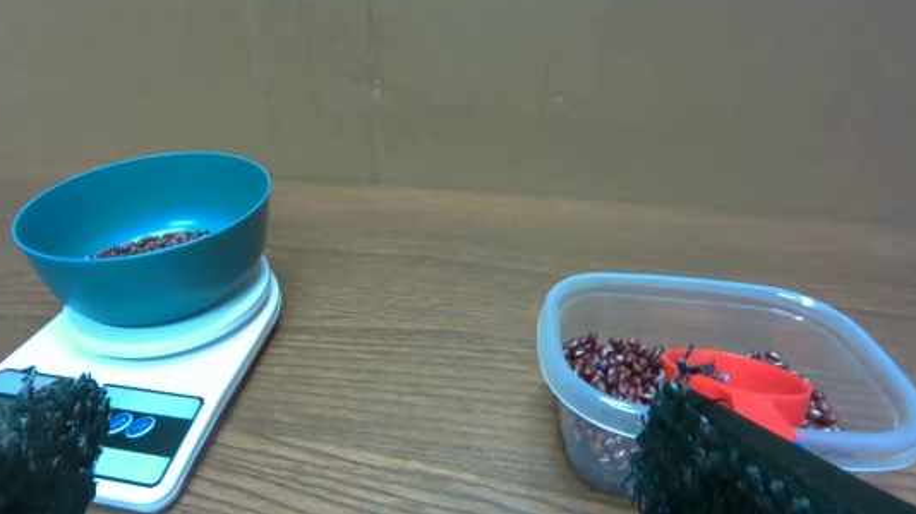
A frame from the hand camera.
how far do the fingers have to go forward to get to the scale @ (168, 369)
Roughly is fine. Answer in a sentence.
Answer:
Looking down the gripper's axis, the fingertips are behind the scale @ (168, 369) by 20 centimeters.
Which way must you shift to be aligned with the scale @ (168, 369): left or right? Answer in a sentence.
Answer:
From the hand's current position, the scale @ (168, 369) is to the left.
